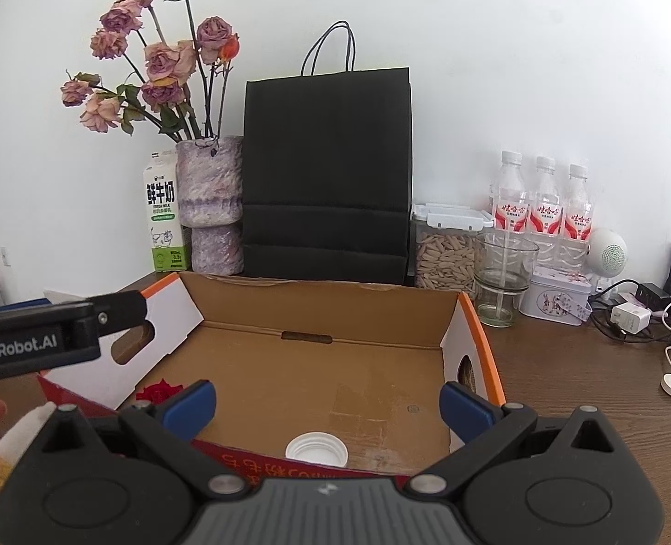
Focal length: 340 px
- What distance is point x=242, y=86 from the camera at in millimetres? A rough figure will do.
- roughly 550 mm
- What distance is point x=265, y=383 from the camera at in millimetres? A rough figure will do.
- roughly 306 mm
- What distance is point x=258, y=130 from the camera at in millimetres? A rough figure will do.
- roughly 477 mm
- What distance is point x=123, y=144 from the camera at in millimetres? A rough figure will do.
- roughly 658 mm
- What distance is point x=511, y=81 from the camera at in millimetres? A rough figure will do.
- roughly 444 mm
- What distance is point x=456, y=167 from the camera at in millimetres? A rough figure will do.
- roughly 518 mm
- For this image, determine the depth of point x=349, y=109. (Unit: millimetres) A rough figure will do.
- roughly 434 mm
